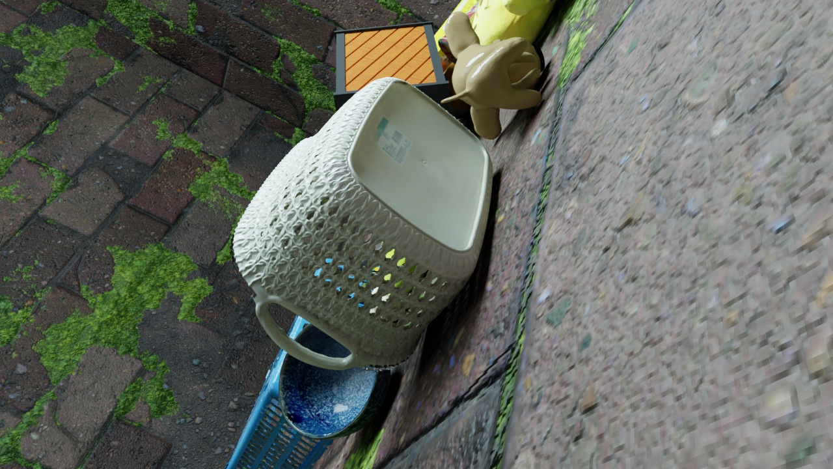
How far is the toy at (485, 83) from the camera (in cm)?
56.8
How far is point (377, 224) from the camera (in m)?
0.441
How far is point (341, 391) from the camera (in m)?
0.530
